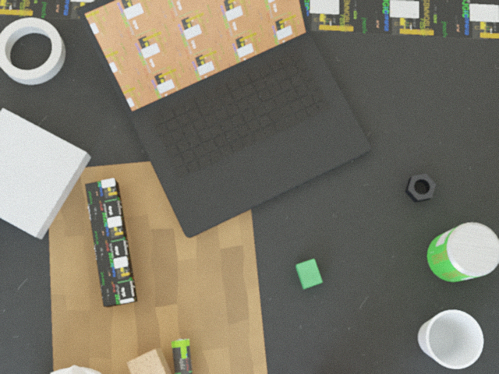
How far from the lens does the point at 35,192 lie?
0.998 metres

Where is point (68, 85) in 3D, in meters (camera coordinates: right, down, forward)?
(-0.293, -0.164, 1.067)

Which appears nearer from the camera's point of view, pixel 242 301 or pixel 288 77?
pixel 242 301

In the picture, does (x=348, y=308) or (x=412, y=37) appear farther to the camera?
(x=412, y=37)

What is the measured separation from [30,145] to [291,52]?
0.436 metres

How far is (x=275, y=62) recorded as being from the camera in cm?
106.3

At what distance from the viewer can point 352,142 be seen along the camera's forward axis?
3.399ft

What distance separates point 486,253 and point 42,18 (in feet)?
2.576

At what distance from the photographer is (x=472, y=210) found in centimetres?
102.7

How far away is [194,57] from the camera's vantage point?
1017mm

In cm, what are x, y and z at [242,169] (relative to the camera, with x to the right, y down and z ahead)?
(-1.0, -2.7, 102.6)

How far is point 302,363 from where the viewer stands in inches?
38.45

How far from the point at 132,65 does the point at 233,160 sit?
20.9 centimetres

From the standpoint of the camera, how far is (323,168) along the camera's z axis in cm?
102.7

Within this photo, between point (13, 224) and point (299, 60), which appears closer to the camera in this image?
point (13, 224)

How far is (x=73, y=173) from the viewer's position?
1005 mm

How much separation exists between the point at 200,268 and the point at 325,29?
979 millimetres
